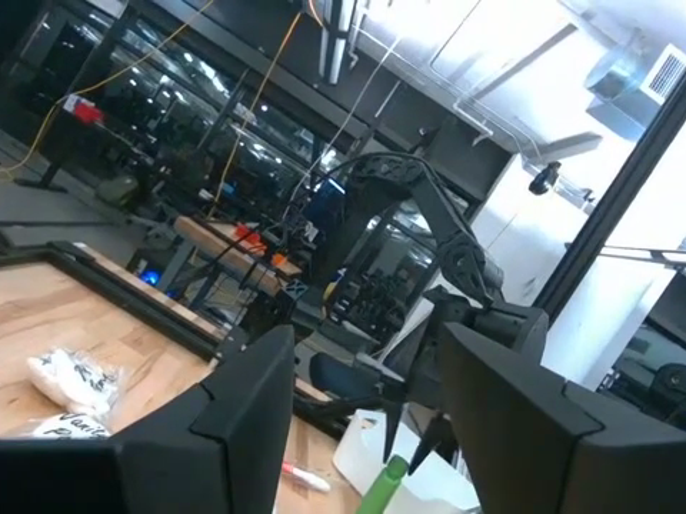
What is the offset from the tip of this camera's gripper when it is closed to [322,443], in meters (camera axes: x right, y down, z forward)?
(-0.040, 0.272, 0.610)

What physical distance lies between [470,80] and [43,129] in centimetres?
381.2

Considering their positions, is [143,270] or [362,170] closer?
[362,170]

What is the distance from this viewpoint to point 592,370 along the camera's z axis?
4.137 meters

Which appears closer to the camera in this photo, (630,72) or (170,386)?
(170,386)

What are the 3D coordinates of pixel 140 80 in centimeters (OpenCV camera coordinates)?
(-181.7, -158.4, 410.1)

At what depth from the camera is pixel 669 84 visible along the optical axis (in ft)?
8.712

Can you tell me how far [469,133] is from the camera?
4678 mm

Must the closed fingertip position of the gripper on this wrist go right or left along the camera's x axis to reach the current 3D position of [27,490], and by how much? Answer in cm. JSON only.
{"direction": "left", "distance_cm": 3.1}

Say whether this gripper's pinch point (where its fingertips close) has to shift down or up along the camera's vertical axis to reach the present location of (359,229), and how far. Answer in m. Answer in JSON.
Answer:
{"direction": "up", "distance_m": 0.065}

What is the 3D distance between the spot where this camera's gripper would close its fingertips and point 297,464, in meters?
0.565

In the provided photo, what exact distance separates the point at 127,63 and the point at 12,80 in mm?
1015

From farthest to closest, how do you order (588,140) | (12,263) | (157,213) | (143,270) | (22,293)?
(157,213), (588,140), (143,270), (12,263), (22,293)

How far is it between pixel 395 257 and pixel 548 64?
1.920 meters

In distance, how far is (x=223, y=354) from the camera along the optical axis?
74.0 cm

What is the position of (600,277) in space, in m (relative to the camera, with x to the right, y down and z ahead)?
(2.300, 0.186, 4.171)

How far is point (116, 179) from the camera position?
13.435 ft

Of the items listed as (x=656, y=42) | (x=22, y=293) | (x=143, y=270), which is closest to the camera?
(x=22, y=293)

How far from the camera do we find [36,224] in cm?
322.1

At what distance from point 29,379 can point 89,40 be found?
4.611 metres

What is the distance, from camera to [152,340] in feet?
2.252

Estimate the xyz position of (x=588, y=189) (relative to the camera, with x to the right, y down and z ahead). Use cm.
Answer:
(234.1, -64.9, 447.6)

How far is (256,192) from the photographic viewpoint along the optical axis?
4236 millimetres

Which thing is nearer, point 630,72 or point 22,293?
point 22,293

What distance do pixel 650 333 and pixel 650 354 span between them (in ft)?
0.663

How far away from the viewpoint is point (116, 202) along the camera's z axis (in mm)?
4098

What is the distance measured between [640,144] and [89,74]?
451.4 cm
